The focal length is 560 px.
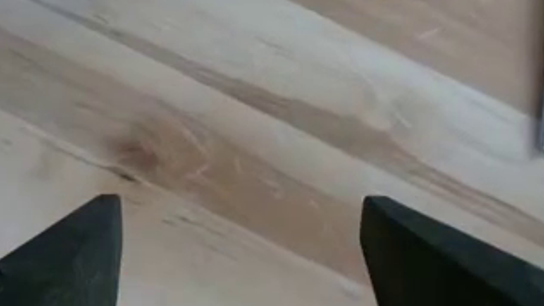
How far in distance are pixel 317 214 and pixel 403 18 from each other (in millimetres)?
84

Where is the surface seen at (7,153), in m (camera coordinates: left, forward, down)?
(0.105, 0.210, 0.001)

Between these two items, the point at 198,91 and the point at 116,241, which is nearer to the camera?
the point at 116,241

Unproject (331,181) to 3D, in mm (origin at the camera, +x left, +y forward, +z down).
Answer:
(-22, 225, 11)

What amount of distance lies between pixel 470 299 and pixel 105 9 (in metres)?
0.178

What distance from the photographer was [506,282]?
0.245 ft

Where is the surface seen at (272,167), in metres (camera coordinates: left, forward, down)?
(0.000, 0.222, 0.006)

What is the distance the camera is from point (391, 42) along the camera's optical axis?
0.224m

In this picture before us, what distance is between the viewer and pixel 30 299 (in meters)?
0.062

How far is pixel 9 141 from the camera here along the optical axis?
0.210 m

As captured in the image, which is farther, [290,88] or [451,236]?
[290,88]

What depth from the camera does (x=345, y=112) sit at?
0.734ft

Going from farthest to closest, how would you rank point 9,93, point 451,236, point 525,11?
point 525,11
point 9,93
point 451,236

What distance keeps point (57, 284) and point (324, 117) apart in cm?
16.5

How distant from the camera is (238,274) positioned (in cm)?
22.3

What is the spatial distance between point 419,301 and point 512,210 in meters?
0.160

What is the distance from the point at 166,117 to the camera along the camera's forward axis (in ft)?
0.709

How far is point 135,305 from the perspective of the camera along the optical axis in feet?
0.721

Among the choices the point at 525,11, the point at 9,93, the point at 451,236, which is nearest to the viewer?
the point at 451,236

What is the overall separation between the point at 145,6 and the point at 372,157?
0.351ft

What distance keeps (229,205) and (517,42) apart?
5.06 inches

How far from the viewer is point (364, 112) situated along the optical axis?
22.4 centimetres

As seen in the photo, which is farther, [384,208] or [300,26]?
[300,26]
